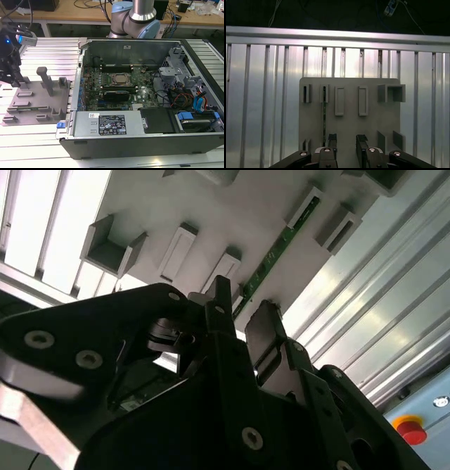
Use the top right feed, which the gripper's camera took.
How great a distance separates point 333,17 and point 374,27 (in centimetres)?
34.2

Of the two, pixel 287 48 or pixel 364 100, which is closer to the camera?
pixel 364 100

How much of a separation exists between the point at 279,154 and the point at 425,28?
1.380 m

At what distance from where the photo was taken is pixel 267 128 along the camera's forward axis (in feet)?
0.927

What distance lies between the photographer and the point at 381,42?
30.0cm

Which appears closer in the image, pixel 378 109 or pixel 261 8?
pixel 378 109

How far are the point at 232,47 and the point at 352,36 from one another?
0.255 meters

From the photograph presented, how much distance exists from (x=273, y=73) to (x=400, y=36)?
0.282 m

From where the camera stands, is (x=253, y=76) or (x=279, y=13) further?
(x=279, y=13)

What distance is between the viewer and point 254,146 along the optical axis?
28.0 cm

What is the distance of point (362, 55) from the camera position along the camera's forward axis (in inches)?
11.81

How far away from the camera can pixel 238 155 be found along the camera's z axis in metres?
0.279

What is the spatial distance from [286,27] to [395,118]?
3.698 ft

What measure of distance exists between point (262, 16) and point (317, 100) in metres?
1.176

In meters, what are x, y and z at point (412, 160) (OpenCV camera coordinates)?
(0.054, 0.053, 0.098)

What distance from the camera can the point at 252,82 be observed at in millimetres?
286

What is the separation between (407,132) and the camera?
0.291 metres

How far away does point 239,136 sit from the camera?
280 mm

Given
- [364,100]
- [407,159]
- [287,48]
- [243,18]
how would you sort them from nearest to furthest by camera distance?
[407,159]
[364,100]
[287,48]
[243,18]

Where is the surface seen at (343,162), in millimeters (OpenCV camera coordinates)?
(11, 155, 278)

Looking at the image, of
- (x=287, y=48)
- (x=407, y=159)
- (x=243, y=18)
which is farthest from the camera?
(x=243, y=18)

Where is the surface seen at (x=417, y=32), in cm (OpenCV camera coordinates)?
(67.2, -45.2, 115.4)

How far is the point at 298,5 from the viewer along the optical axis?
112.8 cm
